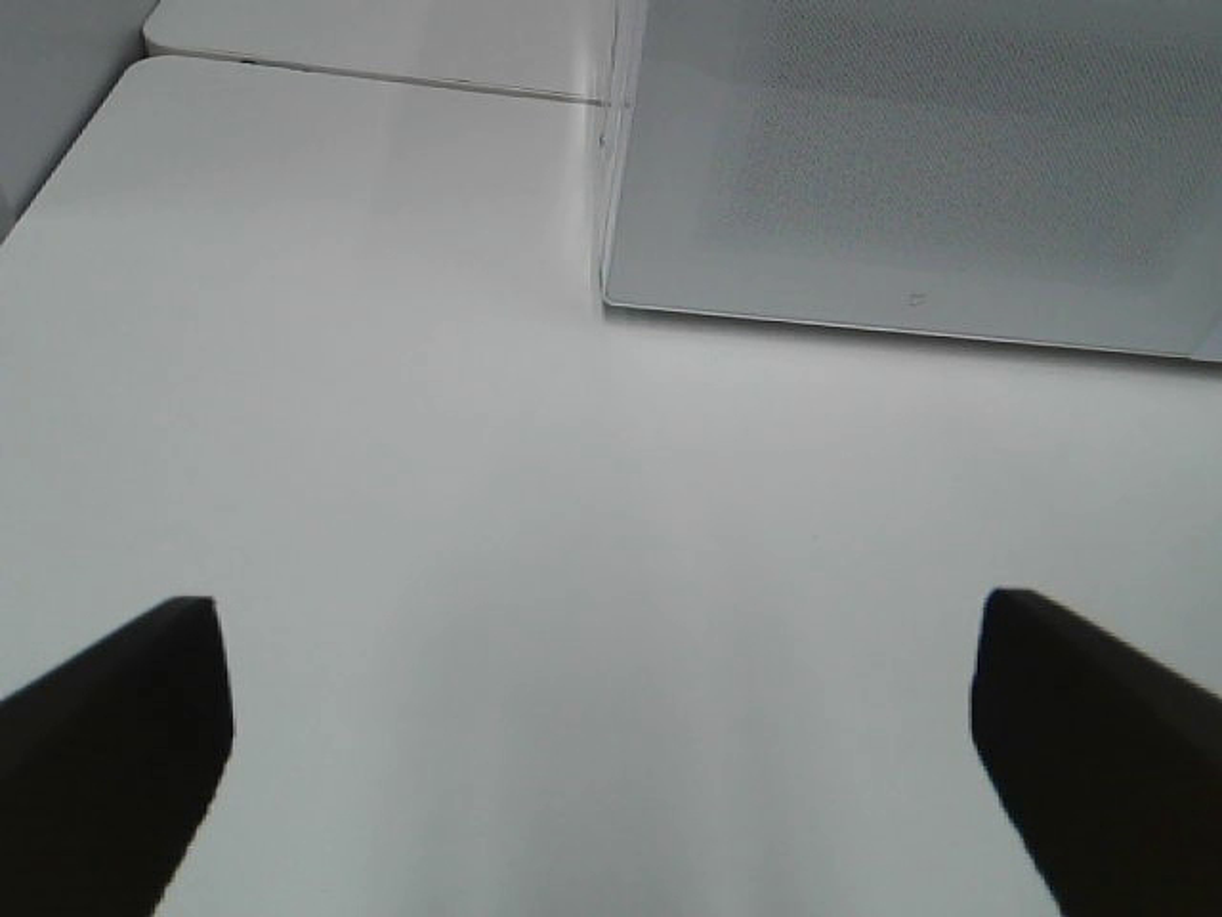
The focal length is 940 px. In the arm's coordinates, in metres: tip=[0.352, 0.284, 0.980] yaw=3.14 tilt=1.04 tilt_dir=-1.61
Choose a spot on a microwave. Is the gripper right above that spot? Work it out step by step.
Microwave: at (995, 170)
Where the gripper would land: below the image
Offset right in the image ~ 0.192 m
Offset up in the image ~ 0.309 m
Image right, in the arm's axes = (cos(yaw), sin(yaw)) = (cos(3.14), sin(3.14)) = (-1.000, 0.002)
Image up, in the arm's axes = (-sin(yaw), cos(yaw)) = (-0.002, -1.000)
Move = offset right * image right + offset up * image up = 0.192 * (-1.000, 0.002) + 0.309 * (-0.002, -1.000) = (-0.193, -0.309) m
New position = tip + move = (0.352, 0.284) + (-0.193, -0.309) = (0.159, -0.025) m
Length of the move = sqrt((-0.193)**2 + (-0.309)**2) = 0.364 m
Lined up (within 0.02 m)? 0.364 >= 0.02, so no
